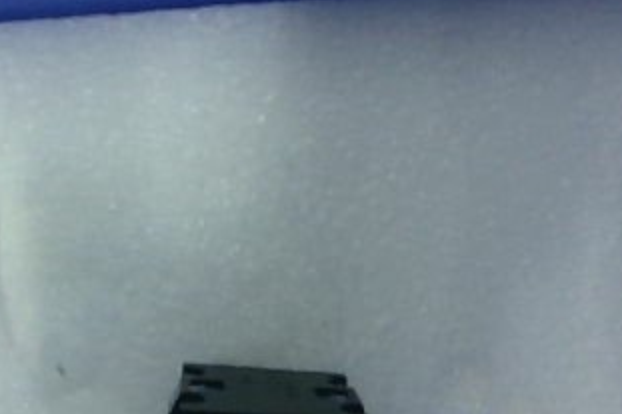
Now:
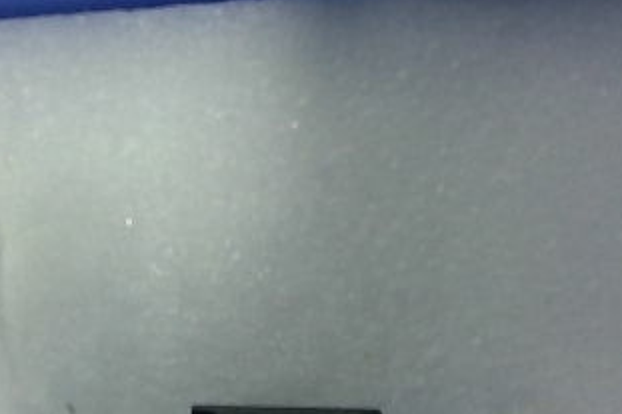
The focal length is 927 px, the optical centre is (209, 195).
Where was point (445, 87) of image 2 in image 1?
[396, 84]
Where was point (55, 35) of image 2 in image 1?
[45, 36]
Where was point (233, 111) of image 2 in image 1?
[206, 105]
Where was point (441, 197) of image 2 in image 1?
[392, 183]
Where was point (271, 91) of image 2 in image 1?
[240, 87]
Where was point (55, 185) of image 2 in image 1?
[46, 172]
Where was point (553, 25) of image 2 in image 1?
[493, 29]
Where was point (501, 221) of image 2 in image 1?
[445, 204]
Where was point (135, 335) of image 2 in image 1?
[119, 305]
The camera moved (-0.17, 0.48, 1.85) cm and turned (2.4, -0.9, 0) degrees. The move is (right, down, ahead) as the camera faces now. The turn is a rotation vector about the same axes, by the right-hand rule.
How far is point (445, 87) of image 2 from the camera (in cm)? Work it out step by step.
Same point in image 1: (396, 84)
Lens distortion: small
With the camera's turn undone = (396, 84) rotated by (-2.4, 0.9, 0) degrees = (410, 123)
Parallax in y = 123 - 87 = 36 px
Pixels from centre = 123 - 195 = -72 px
Depth = (focal length * move down - pixels from centre * move ahead) / parallax = (927 * 0.48 - (-72) * 1.85) / 36 = (444.96 - (-133.2)) / 36 = 578.16 / 36 = 16.1 cm
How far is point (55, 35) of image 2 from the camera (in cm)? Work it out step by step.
Same point in image 1: (45, 36)
Lens distortion: small
With the camera's turn undone = (45, 36) rotated by (-2.4, 0.9, 0) degrees = (61, 76)
Parallax in y = 76 - 35 = 41 px
Pixels from centre = 76 - 195 = -119 px
Depth = (focal length * move down - pixels from centre * move ahead) / parallax = (927 * 0.48 - (-119) * 1.85) / 41 = (444.96 - (-220.15)) / 41 = 665.11 / 41 = 16.2 cm
